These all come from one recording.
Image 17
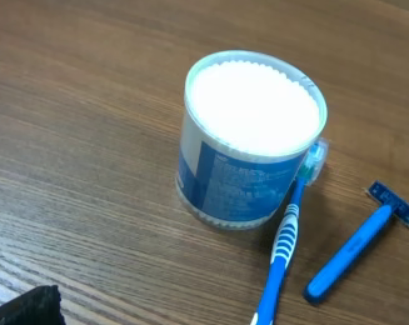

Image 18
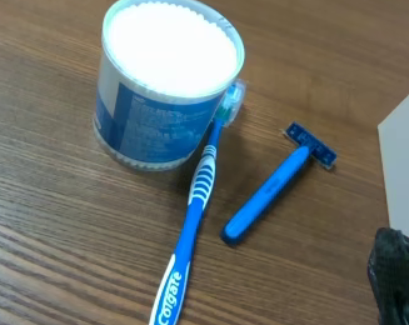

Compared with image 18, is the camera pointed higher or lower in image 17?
Higher
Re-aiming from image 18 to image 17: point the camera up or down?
Up
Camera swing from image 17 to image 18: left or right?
Right
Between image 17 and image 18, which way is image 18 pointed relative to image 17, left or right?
Right
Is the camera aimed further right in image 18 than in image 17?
Yes
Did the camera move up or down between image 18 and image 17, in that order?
Up
